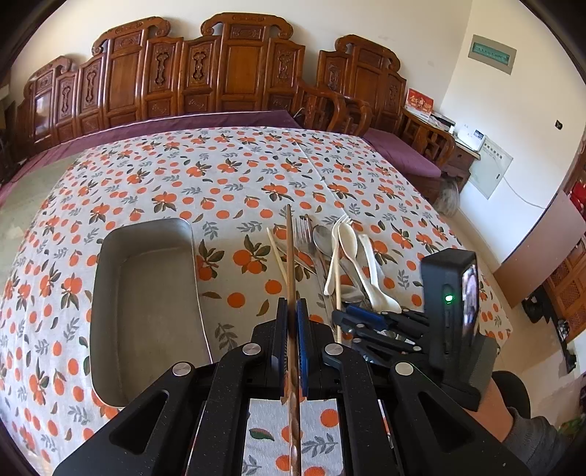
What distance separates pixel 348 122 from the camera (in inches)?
35.44

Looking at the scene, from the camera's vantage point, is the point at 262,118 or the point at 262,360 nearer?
the point at 262,360

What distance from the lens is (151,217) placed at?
313 mm

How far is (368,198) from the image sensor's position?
1.513 ft

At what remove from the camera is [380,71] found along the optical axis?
1.094 m

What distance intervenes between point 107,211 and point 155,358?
0.946 ft

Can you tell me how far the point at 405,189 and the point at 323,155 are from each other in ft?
0.797

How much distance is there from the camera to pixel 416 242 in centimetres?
39.5

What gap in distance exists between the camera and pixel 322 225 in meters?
0.369

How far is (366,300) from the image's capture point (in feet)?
0.920

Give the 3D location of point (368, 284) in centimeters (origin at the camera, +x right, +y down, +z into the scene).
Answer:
(10.1, 4.7, 28.5)

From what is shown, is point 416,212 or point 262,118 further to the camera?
point 262,118

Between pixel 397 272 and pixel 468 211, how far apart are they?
67.69 inches

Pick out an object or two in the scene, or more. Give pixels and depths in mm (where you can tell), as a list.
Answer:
- metal tray [143, 293]: 229 mm
- brown wooden chopstick [289, 256]

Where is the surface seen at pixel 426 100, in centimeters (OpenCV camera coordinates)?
(105.6, -117.5, 126.1)

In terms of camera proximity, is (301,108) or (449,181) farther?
(449,181)

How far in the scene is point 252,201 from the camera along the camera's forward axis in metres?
0.380

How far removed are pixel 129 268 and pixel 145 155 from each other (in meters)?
0.359
